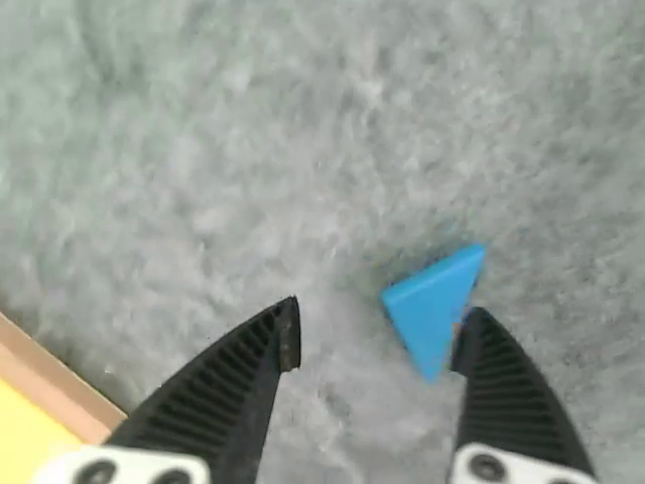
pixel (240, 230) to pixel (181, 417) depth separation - 0.053 metres
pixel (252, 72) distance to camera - 0.128 metres
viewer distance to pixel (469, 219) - 0.143 metres
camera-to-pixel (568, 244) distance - 0.147 metres
